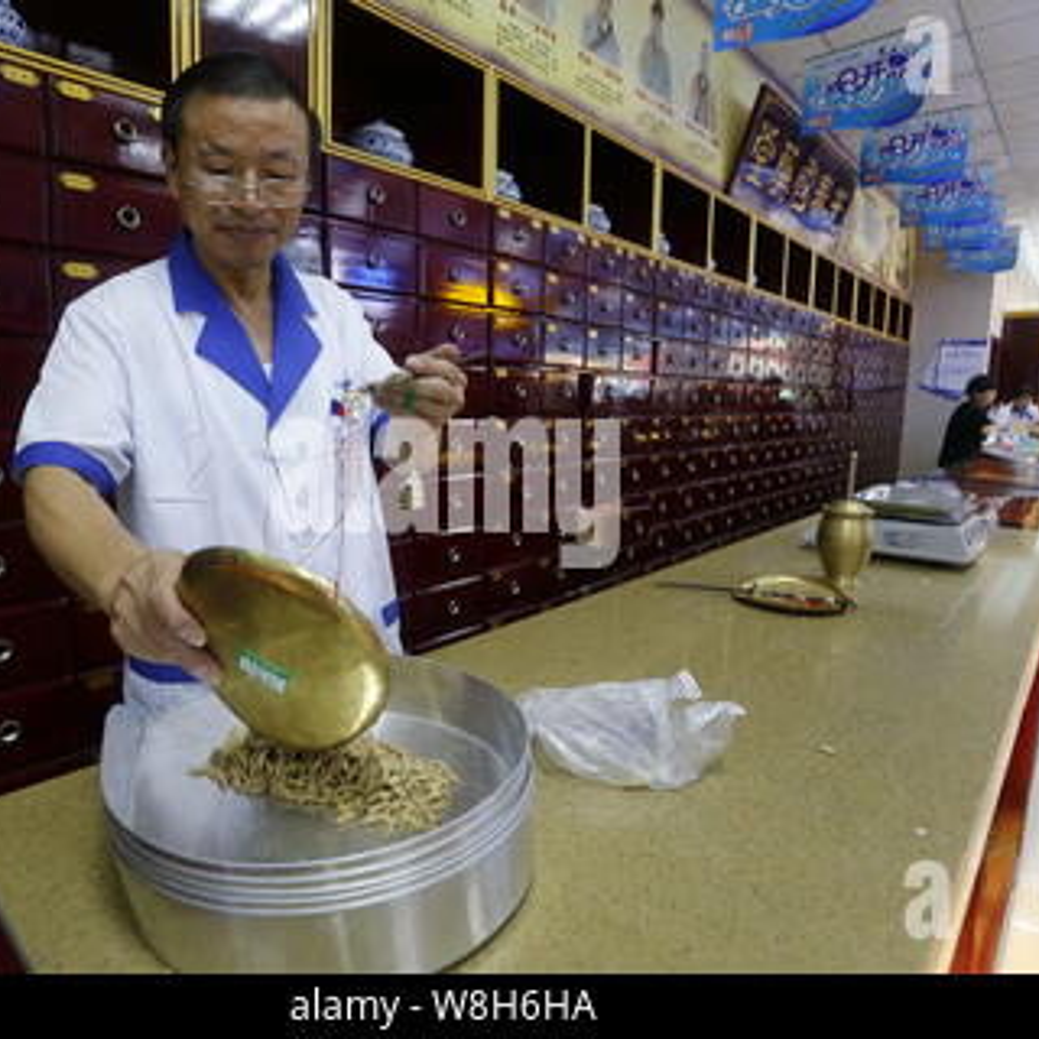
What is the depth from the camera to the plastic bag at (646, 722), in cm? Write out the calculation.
Edges: (533, 738), (746, 712)
Actual size across the view ≈ 23.9 cm
Size in pixels = √((746 - 533)² + (738 - 712)²) = 215 px
Focal length ≈ 740 px
Depth = focal length · actual size / size in pixels = 740 · 23.9 / 215 = 82.3 cm
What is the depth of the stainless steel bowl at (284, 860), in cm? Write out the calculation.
Edges: (106, 815), (532, 815)
Actual size across the view ≈ 28.7 cm
Size in pixels = 532 - 106 = 426 px
Depth = focal length · actual size / size in pixels = 740 · 28.7 / 426 = 49.9 cm
